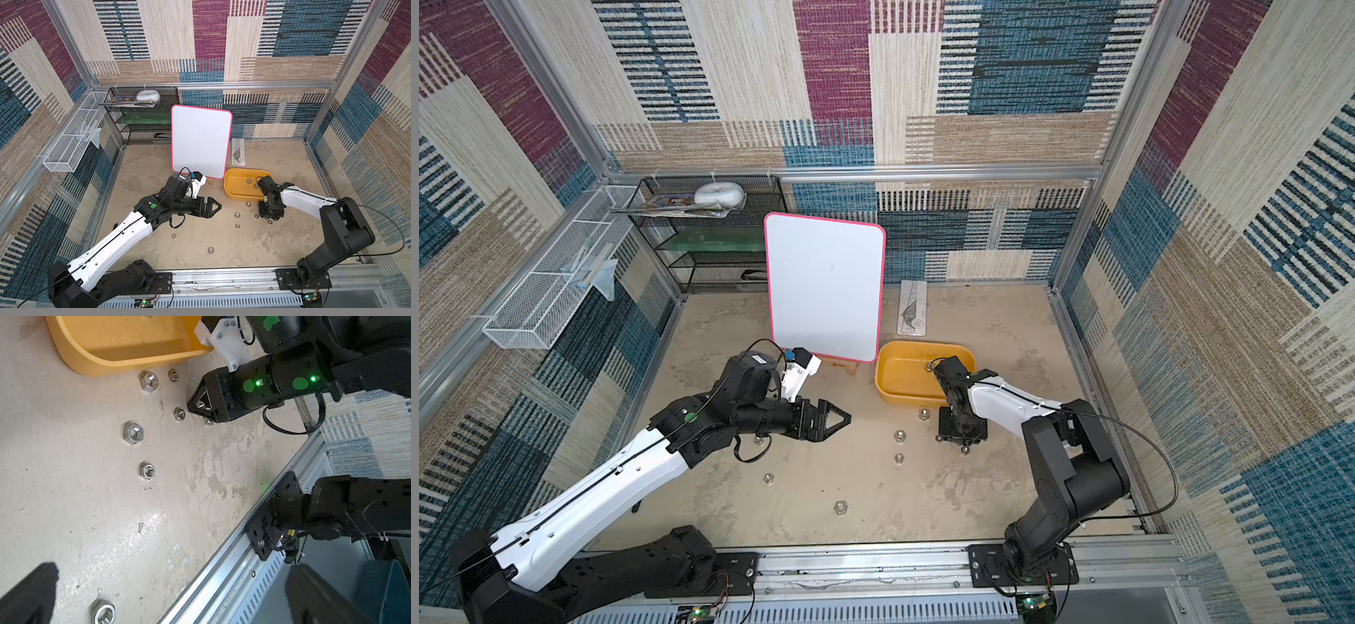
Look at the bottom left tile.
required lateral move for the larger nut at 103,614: Left
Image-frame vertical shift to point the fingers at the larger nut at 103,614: Down
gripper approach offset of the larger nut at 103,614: 94 mm
